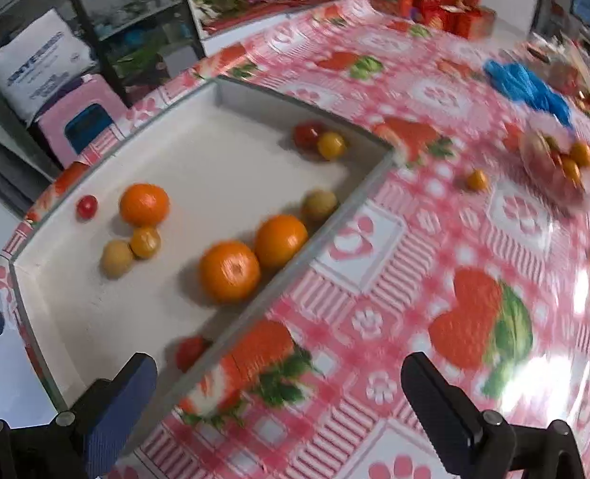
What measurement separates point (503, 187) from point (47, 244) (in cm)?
44.5

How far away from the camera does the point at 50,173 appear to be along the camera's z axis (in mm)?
805

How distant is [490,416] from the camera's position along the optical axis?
61mm

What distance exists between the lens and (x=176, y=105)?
0.263 meters

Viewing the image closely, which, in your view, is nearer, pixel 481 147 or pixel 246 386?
pixel 246 386

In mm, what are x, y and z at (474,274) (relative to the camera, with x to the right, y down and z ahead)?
(134, 22, 185)

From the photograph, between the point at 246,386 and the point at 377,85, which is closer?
the point at 246,386

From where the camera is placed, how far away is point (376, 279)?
0.189 meters

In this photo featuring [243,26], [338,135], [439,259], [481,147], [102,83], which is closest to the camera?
[439,259]

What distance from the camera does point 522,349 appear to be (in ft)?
0.500

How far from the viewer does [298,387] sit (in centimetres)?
15.7

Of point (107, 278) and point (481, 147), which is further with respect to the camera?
point (481, 147)

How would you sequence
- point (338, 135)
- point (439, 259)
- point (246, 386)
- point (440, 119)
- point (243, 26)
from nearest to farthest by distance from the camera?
point (246, 386), point (439, 259), point (338, 135), point (440, 119), point (243, 26)

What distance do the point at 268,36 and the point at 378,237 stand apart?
34.2 cm

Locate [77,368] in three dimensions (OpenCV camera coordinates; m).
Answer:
(-0.167, 0.094, 0.161)

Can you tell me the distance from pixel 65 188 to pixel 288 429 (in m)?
0.300

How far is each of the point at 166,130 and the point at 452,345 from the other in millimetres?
317

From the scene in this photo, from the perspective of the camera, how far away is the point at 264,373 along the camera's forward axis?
16.2 cm

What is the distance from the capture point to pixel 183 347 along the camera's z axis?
152mm

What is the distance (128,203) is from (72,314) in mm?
106

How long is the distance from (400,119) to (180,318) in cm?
27.7

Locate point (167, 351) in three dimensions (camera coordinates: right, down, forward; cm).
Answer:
(-8.3, 7.2, 16.7)

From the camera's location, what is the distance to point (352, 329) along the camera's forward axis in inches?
6.82
